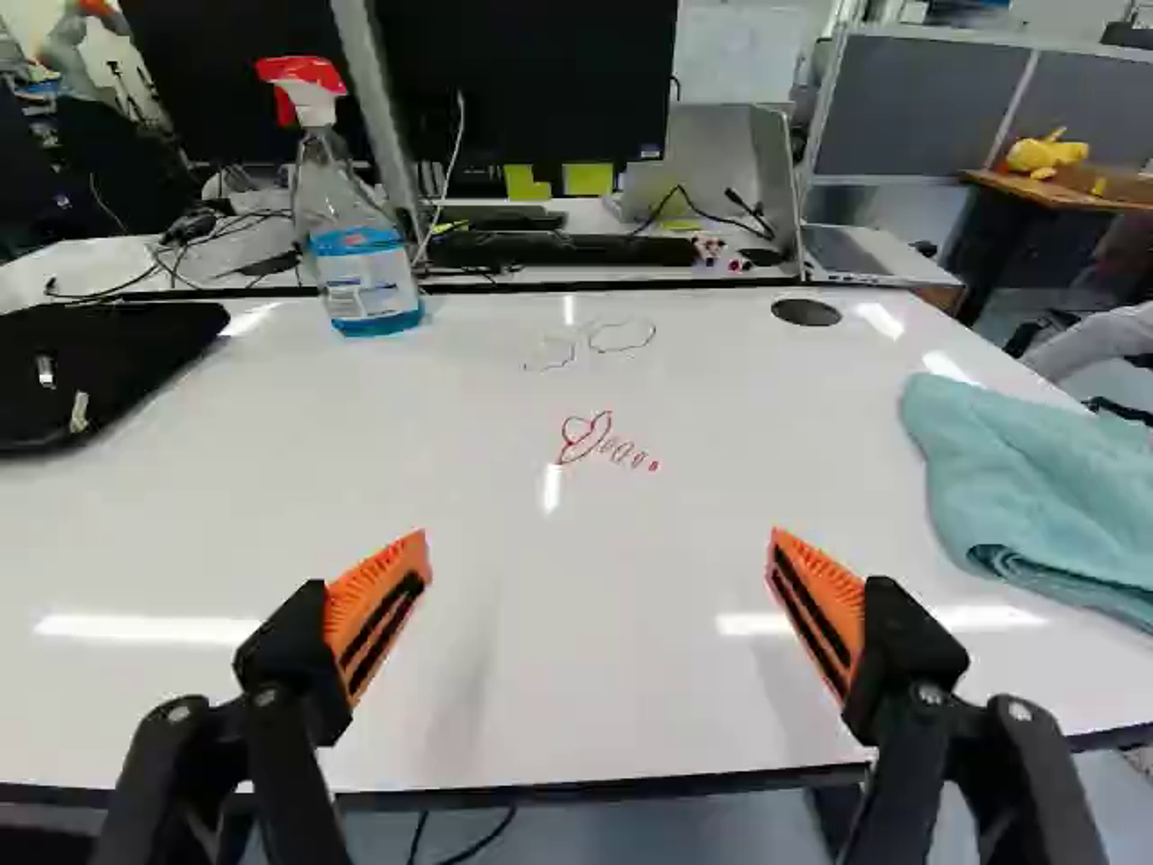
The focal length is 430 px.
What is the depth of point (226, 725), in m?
0.102
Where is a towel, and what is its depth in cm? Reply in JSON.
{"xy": [1038, 487], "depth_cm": 30.5}
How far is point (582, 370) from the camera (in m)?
0.466
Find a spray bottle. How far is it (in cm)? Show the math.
Location: (350, 238)
Endpoints: (290, 58), (381, 332)
Span in pixels = sqrt((381 - 290)^2 + (332 - 58)^2) = 289 px
Real span: about 26.6 cm
Depth = focal length * real span / span in pixels = 430 * 26.6 / 289 = 39.6 cm
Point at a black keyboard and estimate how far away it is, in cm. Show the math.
Location: (462, 247)
Endpoints: (429, 249), (696, 249)
Span in pixels = 696 - 429 = 267 px
Real span: about 43.7 cm
Depth = focal length * real span / span in pixels = 430 * 43.7 / 267 = 70.4 cm
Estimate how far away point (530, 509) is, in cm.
31.1
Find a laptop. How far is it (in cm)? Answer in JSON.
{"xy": [826, 253], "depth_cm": 71.9}
